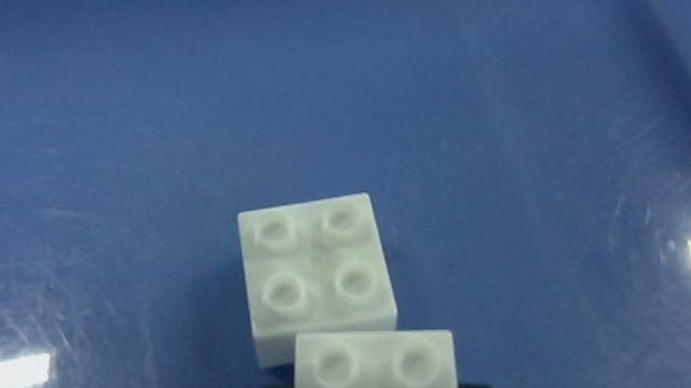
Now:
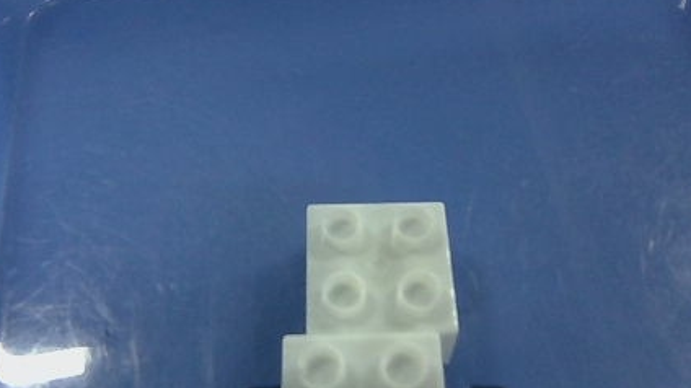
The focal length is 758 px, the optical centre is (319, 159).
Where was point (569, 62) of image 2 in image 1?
[495, 37]
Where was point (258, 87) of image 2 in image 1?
[200, 63]
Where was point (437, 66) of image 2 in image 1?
[371, 41]
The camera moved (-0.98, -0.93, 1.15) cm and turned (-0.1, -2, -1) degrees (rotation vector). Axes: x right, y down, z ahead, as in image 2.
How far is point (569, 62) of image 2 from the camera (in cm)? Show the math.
Same point in image 1: (495, 37)
Lens distortion: small
With the camera's turn undone = (495, 37) rotated by (0.1, 2, 1) degrees = (525, 38)
Shift in x = 525 − 569 = -44 px
Pixels from centre = 525 − 319 = 206 px
Depth = (focal length × move right − pixels from centre × move ahead) / shift = (758 × (-0.98) − 206 × 1.15) / (-44) = (-742.84 − 236.9) / (-44) = -979.74 / (-44) = 22.3 cm
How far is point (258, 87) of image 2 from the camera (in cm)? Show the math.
Same point in image 1: (200, 63)
Lens distortion: small
With the camera's turn undone = (200, 63) rotated by (0.1, 2, 1) degrees = (229, 60)
Shift in x = 229 − 258 = -29 px
Pixels from centre = 229 − 319 = -90 px
Depth = (focal length × move right − pixels from centre × move ahead) / shift = (758 × (-0.98) − (-90) × 1.15) / (-29) = (-742.84 − (-103.5)) / (-29) = -639.34 / (-29) = 22.0 cm
